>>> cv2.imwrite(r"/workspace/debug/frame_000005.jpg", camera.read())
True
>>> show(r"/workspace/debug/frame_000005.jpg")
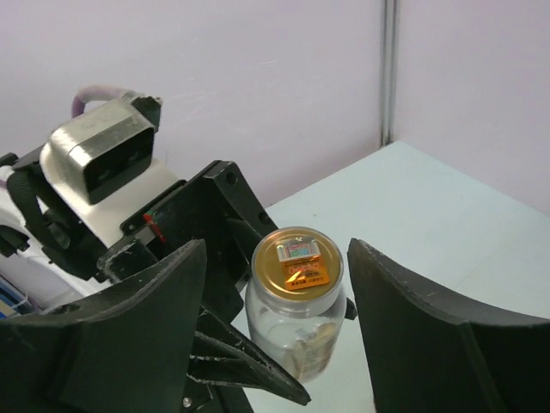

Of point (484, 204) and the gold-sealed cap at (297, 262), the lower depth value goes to the gold-sealed cap at (297, 262).
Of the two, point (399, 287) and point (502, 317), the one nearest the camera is point (502, 317).
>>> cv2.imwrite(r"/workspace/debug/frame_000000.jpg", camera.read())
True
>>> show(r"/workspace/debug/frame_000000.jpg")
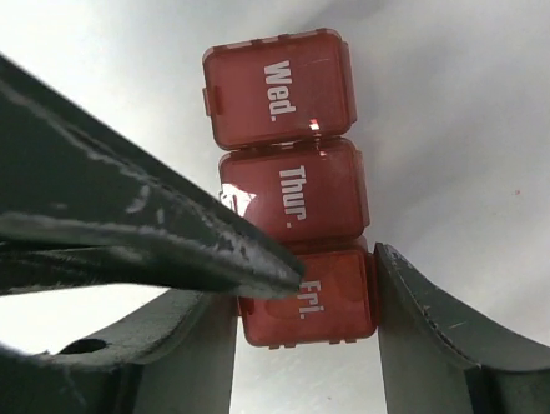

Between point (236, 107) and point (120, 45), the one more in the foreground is point (236, 107).
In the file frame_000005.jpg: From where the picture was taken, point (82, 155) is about 0.150 m away.
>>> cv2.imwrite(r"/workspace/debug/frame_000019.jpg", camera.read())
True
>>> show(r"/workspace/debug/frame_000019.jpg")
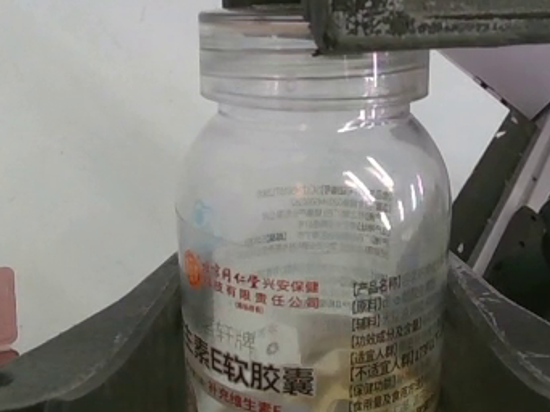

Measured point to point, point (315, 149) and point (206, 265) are 0.028 m apart.
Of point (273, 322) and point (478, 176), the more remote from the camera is point (478, 176).
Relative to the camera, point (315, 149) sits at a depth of 0.101 m.
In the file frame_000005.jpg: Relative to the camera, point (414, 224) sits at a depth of 0.746 m.
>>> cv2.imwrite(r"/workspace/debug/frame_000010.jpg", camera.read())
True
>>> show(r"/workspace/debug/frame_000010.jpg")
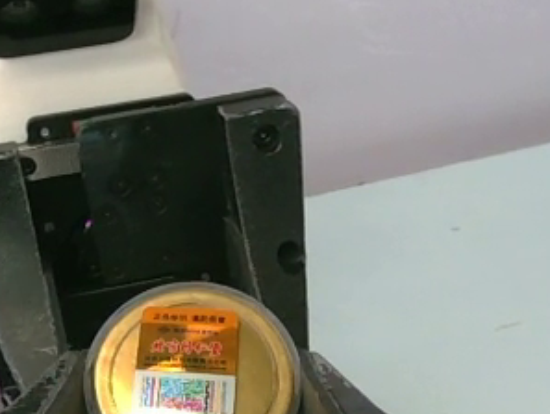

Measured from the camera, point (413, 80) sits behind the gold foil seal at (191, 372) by 0.753 m.
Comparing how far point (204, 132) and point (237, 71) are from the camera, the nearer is point (204, 132).
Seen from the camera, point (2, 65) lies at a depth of 0.201 m.
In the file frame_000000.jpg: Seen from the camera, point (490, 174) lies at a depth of 0.155 m.
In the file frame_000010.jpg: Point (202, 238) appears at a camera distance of 0.219 m.
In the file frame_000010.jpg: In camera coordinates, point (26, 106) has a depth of 0.204 m.
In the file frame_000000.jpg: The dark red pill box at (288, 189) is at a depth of 0.139 m.
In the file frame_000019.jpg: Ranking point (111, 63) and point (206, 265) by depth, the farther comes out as point (111, 63).
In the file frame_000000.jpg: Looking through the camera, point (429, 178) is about 0.159 m away.
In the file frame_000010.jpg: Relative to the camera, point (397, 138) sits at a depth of 0.930 m.
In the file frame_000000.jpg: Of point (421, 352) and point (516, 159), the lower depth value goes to point (421, 352).
